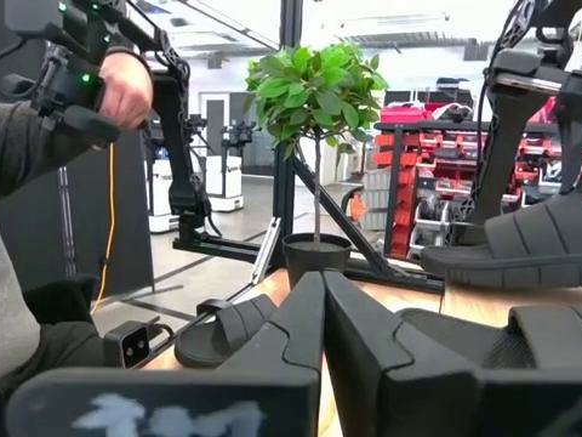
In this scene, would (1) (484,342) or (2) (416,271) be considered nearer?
(1) (484,342)

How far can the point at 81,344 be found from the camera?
81.9 centimetres

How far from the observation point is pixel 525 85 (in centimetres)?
34.5

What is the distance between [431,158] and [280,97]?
6.225ft

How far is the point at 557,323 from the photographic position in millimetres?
163

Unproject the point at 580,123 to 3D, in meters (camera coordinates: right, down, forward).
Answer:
(0.238, -0.078, 0.325)

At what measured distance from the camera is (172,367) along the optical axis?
45.5 cm

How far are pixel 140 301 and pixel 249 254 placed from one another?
192.0 cm

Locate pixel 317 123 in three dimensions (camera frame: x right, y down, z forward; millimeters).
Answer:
(36, -133, 550)

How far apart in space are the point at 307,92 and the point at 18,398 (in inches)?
20.77

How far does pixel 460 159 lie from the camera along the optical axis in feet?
7.028

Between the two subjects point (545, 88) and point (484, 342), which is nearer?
point (484, 342)

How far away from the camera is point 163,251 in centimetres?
351.9

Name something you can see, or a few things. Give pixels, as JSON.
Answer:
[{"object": "grey sleeve", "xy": [11, 142]}]

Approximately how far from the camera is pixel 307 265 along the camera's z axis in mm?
631

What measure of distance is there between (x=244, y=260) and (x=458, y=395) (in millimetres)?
844

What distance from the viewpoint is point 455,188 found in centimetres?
212.8

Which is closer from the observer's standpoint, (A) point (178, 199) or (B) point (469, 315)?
(B) point (469, 315)
